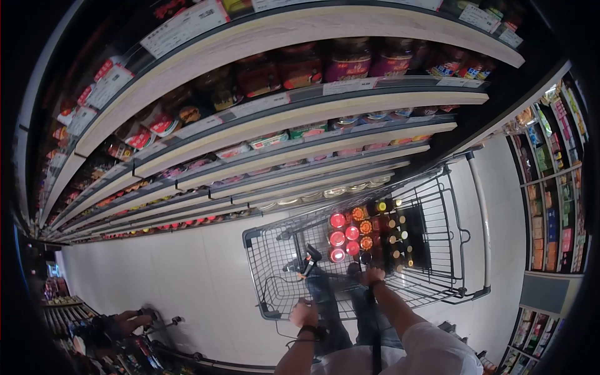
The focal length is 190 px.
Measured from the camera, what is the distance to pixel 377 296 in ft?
1.715

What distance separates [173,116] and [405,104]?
427mm

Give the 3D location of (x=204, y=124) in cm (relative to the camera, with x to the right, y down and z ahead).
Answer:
(-17.0, -10.6, 28.5)

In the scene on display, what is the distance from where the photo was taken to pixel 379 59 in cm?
23.3

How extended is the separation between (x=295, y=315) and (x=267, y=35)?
699mm

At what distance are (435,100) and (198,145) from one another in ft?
1.541

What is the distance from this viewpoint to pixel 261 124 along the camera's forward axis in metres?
0.300

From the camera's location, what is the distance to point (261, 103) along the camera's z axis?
281 millimetres

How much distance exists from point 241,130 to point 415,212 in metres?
0.681

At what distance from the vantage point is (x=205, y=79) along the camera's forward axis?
23.5 cm

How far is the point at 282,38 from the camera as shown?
0.477ft

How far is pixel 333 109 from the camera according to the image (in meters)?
0.298

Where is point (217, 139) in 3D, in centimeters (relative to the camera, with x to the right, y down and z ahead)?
(-14.8, -8.2, 30.3)

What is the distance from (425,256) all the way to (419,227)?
0.409ft

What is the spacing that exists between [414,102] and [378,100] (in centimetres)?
8.3

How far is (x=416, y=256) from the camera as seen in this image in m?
0.655

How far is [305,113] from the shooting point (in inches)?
11.67

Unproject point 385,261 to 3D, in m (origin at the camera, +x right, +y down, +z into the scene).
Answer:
(0.352, 0.324, 0.736)
